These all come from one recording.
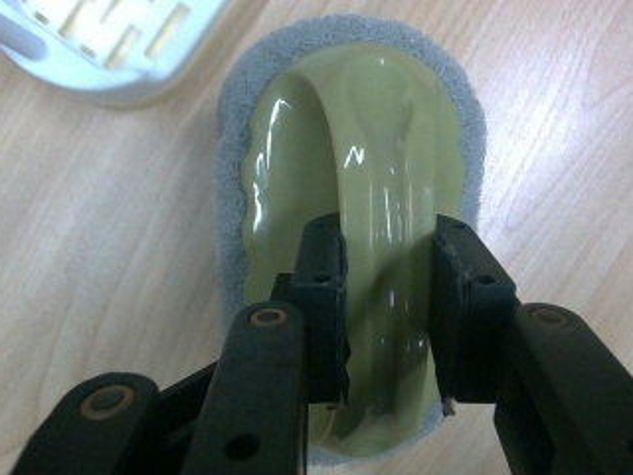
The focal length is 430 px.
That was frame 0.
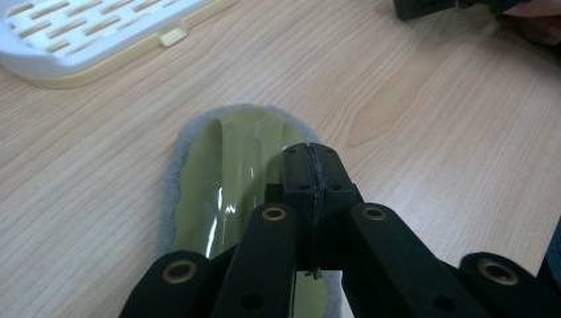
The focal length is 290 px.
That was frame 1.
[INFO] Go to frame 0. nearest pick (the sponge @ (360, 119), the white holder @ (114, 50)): The sponge
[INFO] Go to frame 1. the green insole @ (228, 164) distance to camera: 10.9 cm
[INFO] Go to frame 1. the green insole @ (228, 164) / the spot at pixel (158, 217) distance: 6.1 cm
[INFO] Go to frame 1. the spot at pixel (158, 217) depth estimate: 14.5 cm
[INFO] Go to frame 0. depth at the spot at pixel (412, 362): 9.6 cm
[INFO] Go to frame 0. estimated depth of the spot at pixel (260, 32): 16.5 cm
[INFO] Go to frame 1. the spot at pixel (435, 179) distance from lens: 17.5 cm
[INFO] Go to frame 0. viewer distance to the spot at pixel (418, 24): 16.4 cm
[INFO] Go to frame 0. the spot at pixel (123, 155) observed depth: 17.0 cm
